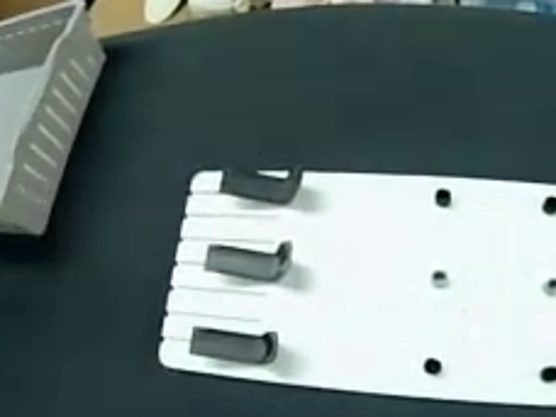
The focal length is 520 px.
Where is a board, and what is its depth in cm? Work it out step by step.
Location: (371, 284)
Opposite edges: (365, 393), (381, 174)
Size in pixels = √((381 - 365)² + (393 - 174)²) = 220 px
Actual size ≈ 16.0 cm
Distance from the camera = focal length × actual size / size in pixels = 520 × 16.0 / 220 = 37.8 cm
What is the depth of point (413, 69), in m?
0.405
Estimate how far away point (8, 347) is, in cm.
42.4
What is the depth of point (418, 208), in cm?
36.3
